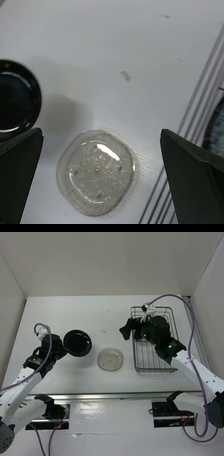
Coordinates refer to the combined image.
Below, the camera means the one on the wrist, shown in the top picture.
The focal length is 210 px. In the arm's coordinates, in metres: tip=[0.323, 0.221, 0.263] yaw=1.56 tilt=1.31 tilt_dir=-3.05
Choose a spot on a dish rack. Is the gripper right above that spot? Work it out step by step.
Dish rack: at (208, 82)
Spot straight below the gripper: (153, 171)
Offset right in the image ≈ 0.116 m
Offset up in the image ≈ 0.154 m
Image right, in the arm's axes = (cos(yaw), sin(yaw)) = (cos(1.56), sin(1.56)) = (0.011, 1.000)
Image up, in the arm's axes = (-sin(yaw), cos(yaw)) = (-1.000, 0.011)
Move = offset right · image right + offset up · image up = 0.116 · (0.011, 1.000) + 0.154 · (-1.000, 0.011) = (-0.153, 0.118) m
Target = tip + move = (0.323, 0.221) + (-0.153, 0.118) = (0.170, 0.339) m
Distance to move = √((-0.153)² + 0.118²) = 0.193 m
Lined up (within 0.02 m)? 0.193 ≥ 0.02, so no
